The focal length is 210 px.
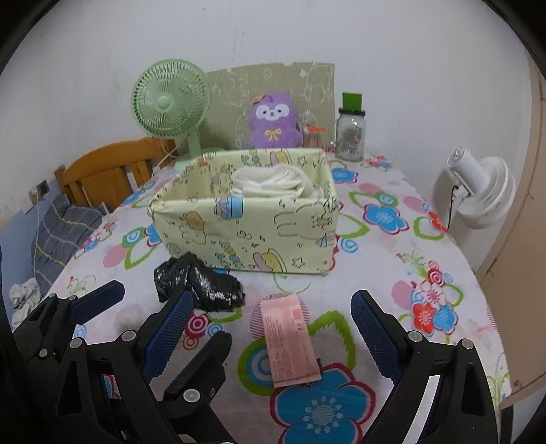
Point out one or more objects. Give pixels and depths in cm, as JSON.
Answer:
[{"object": "pink paper slip", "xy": [292, 341], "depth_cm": 16.6}, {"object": "flowery tabletop", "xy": [392, 269], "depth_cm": 22.5}, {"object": "yellow fabric box", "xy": [246, 222], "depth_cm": 19.2}]

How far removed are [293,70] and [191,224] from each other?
575 mm

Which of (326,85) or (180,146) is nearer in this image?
(326,85)

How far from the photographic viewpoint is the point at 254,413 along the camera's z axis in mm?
123

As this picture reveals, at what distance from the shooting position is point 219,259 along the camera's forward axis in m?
0.233

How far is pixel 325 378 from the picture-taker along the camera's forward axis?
0.467ft

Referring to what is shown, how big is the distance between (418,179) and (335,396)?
79.1cm

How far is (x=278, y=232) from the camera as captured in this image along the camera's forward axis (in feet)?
0.637

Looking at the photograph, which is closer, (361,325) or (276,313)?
(361,325)

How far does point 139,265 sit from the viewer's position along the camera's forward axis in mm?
264

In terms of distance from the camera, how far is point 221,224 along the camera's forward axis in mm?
197

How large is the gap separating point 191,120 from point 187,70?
0.428ft

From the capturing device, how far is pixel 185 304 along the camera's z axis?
0.102m

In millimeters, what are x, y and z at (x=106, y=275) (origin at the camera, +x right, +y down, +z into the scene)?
(-259, 64, 250)

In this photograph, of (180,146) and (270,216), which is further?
(180,146)

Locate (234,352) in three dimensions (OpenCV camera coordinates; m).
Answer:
(-0.034, 0.108, 0.168)

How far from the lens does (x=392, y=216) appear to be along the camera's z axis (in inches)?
12.16

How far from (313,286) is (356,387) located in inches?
4.67
